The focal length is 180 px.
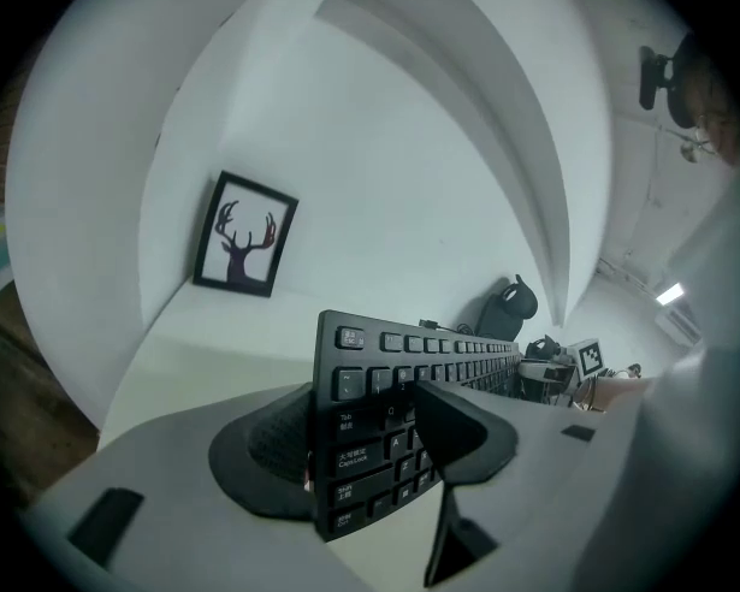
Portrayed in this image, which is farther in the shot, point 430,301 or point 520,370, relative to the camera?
point 430,301

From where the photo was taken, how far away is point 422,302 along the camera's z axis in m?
0.62

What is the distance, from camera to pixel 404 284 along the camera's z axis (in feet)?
1.76

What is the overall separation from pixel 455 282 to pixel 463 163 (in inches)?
15.59

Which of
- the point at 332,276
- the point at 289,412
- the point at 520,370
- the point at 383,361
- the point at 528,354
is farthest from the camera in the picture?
the point at 528,354

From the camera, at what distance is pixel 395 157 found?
0.34 metres

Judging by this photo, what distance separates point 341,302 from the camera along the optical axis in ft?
1.56

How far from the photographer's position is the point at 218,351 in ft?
0.82

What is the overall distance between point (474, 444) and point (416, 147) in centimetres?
49.5

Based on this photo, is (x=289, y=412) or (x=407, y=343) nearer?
(x=289, y=412)

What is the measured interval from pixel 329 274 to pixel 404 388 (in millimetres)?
355

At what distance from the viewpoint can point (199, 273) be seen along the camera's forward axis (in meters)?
0.24

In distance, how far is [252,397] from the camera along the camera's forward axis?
70 millimetres

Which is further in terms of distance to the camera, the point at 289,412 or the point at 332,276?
the point at 332,276

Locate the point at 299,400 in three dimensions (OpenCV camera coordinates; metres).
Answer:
(-0.035, 0.052, 0.079)

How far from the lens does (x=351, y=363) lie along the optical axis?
0.10 m

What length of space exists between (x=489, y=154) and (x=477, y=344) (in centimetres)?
59.3

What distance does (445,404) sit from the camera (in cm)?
7.8

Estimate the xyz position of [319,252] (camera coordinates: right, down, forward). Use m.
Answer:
(-0.112, -0.097, 0.385)

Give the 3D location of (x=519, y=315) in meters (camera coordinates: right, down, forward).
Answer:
(0.796, 0.108, 0.811)

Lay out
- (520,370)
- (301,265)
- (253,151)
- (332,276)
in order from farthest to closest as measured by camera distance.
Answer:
(332,276), (301,265), (520,370), (253,151)

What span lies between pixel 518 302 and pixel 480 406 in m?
0.97

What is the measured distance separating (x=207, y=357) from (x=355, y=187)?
42.9 centimetres
